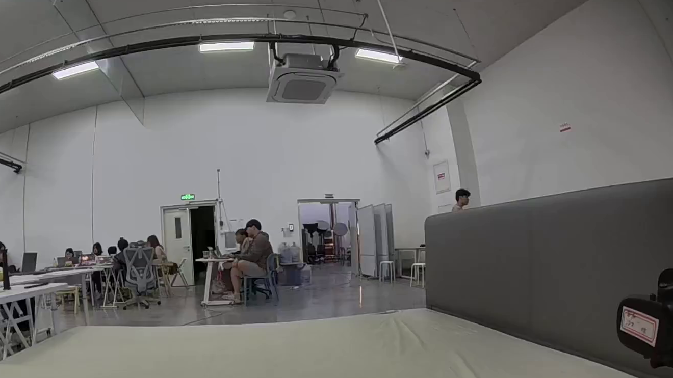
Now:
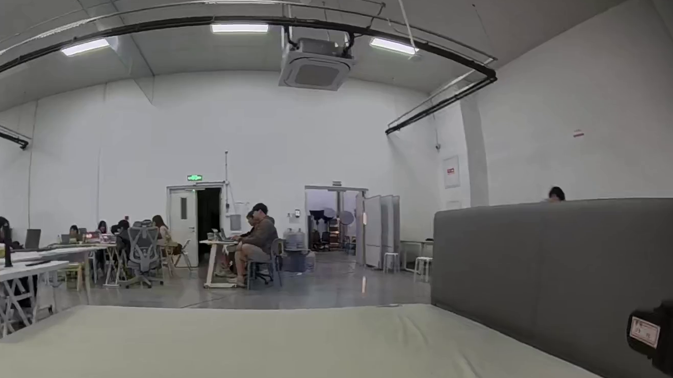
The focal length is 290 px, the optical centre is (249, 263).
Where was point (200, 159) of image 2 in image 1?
[192, 178]
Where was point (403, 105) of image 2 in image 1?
[390, 114]
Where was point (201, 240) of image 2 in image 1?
[196, 259]
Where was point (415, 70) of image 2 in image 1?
[401, 78]
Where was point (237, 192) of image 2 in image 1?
[230, 209]
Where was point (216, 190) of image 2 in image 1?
[209, 208]
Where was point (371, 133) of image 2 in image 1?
[360, 143]
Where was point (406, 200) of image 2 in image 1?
[398, 208]
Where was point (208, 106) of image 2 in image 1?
[198, 125]
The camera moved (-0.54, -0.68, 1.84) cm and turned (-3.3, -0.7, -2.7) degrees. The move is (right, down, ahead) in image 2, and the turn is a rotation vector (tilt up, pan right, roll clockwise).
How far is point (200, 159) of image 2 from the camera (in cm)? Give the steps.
Match in image 1: (192, 178)
Lens distortion: small
Without the rotation = (192, 178) rotated by (3.3, 0.7, 2.7) degrees = (199, 157)
Disparity in y = 157 - 159 = -2 px, too small to triangulate
Estimated depth ≈ 694.5 cm
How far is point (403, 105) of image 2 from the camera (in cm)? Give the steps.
Match in image 1: (390, 114)
Lens distortion: too large to triangulate
Estimated depth ≈ 693.5 cm
